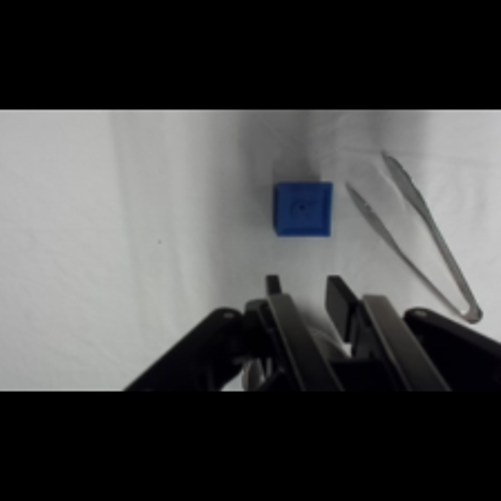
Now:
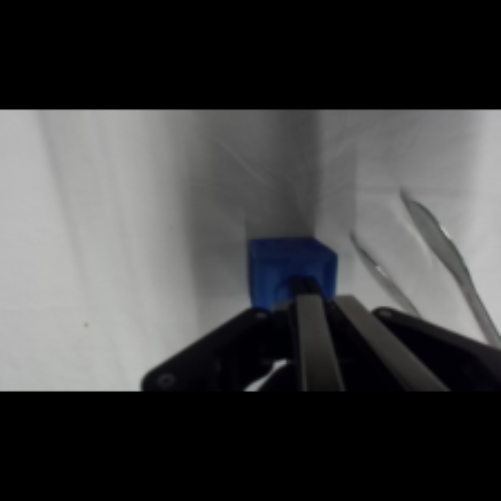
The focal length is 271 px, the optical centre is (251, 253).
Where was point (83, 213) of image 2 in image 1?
[167, 161]
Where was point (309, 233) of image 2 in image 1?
[317, 179]
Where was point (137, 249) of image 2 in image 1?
[199, 187]
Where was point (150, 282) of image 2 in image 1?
[206, 211]
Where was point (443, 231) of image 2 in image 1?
[413, 184]
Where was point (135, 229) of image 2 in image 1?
[199, 173]
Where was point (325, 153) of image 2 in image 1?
[328, 124]
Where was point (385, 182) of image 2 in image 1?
[370, 145]
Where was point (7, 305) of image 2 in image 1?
[111, 222]
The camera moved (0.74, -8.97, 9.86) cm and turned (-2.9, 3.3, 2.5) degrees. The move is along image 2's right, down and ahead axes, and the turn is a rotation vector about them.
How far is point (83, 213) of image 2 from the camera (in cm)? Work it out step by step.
Match in image 1: (167, 161)
Lens distortion: small
With the camera's turn undone = (167, 161) rotated by (2.9, -3.3, -2.5) degrees = (143, 148)
Parallax in y = 148 - 213 = -65 px
Pixels from centre = 148 - 253 = -105 px
Depth = (focal length * move down - pixels from centre * move ahead) / parallax = (271 * (-8.97) - (-105) * 9.86) / (-65) = (-2430.87 - (-1035.3)) / (-65) = -1395.57 / (-65) = 21.5 cm
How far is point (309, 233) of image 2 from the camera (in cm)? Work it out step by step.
Match in image 1: (317, 179)
Lens distortion: small
With the camera's turn undone = (317, 179) rotated by (2.9, -3.3, -2.5) degrees = (298, 163)
Parallax in y = 163 - 233 = -70 px
Pixels from centre = 163 - 253 = -90 px
Depth = (focal length * move down - pixels from centre * move ahead) / parallax = (271 * (-8.97) - (-90) * 9.86) / (-70) = (-2430.87 - (-887.4)) / (-70) = -1543.47 / (-70) = 22.0 cm
